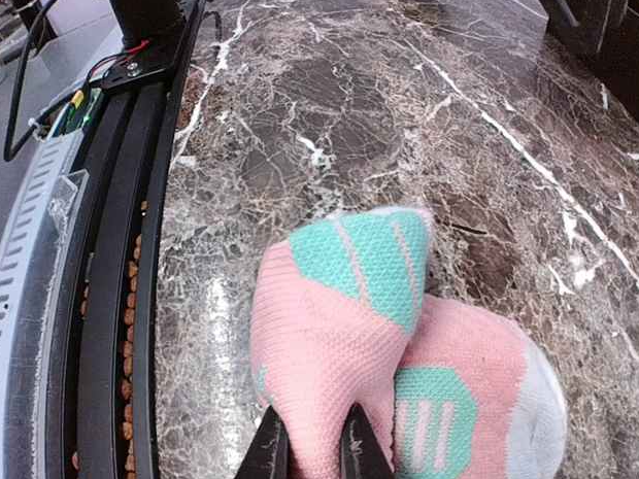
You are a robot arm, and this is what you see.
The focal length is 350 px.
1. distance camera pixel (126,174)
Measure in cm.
It's 18.8 centimeters away.
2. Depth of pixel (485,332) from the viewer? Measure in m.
Maybe 0.103 meters.
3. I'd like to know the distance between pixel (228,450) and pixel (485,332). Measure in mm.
~98 millimeters
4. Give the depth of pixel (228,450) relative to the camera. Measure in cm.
Roughly 10.8 centimeters.
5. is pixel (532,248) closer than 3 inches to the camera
No.
